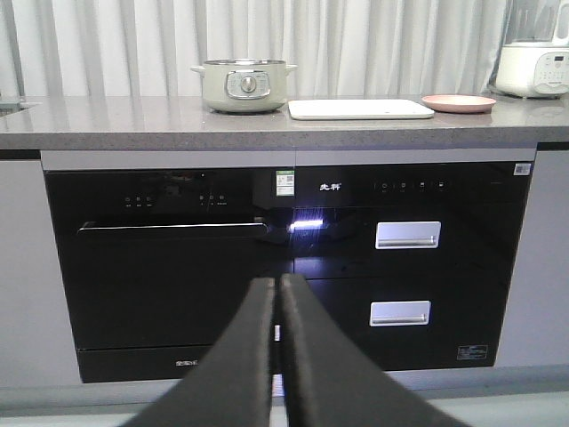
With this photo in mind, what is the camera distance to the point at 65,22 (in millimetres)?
1520

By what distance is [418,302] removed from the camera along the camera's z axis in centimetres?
121.5

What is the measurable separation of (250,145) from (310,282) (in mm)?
407

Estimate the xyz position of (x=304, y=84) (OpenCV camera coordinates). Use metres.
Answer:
(0.110, -0.405, 1.631)

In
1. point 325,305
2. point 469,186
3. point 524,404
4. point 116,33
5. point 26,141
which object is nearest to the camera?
point 26,141

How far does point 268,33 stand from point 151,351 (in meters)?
1.108

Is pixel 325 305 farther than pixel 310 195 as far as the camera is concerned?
Yes

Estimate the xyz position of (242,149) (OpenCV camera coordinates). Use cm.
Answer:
(-7.7, -10.5, 103.5)

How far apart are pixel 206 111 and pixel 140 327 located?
2.035 ft

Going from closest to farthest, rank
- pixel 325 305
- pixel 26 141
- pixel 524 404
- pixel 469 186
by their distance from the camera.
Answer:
pixel 26 141, pixel 469 186, pixel 325 305, pixel 524 404

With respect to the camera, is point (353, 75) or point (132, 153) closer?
point (132, 153)

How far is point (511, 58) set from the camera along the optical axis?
149.7 cm

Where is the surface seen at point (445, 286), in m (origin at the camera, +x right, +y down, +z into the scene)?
(0.464, 0.251, 1.202)

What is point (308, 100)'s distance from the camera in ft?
4.584

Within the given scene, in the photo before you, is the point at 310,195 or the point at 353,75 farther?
the point at 353,75

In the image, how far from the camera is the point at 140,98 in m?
1.541

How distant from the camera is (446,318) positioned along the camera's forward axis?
4.067 feet

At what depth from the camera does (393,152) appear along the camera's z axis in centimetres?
106.1

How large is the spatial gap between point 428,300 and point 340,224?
0.342m

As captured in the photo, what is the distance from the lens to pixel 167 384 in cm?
126.2

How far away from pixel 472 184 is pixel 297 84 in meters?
0.767

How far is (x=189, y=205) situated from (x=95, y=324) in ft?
1.391

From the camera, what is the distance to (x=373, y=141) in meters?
1.036
